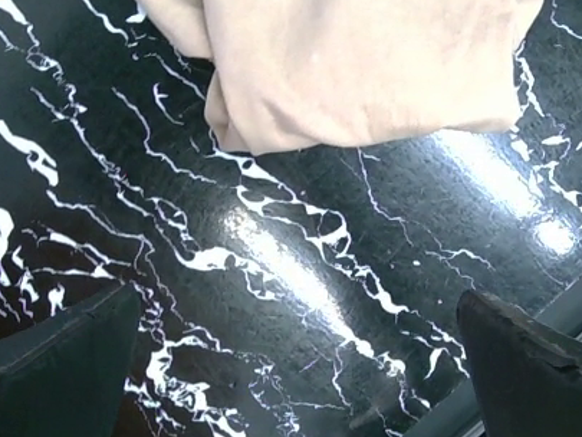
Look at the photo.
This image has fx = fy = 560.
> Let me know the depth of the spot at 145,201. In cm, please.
34.6 cm.
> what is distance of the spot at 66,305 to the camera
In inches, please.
14.2 in.
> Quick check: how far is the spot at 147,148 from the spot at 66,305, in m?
0.115 m.
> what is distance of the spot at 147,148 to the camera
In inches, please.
13.4 in.
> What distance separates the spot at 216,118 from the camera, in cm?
31.1 cm.
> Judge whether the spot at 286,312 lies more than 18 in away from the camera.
No.
